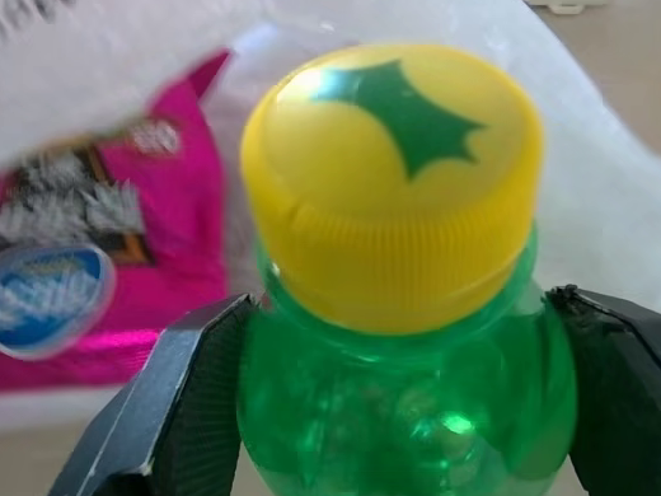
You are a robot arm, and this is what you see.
[request] How far apart are the point at column 496, row 94 and the point at column 266, row 401 in real space, point to point? Round it. Reply in plain English.
[reply] Straight-line distance, the point at column 496, row 94 to the point at column 266, row 401: 2in.
[request] Give a pixel on a yellow cap, and its distance along the optical axis in inches. (Use "none" if it's out of view.)
[reply] column 389, row 179, 2in
[request] whats closer to the camera the point at column 590, row 396 or the point at column 135, row 219
Answer in a sentence.
[reply] Looking at the point at column 590, row 396 and the point at column 135, row 219, what sits nearer the lens is the point at column 590, row 396.
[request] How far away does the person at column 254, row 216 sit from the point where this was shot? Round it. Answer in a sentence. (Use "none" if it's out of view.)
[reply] none
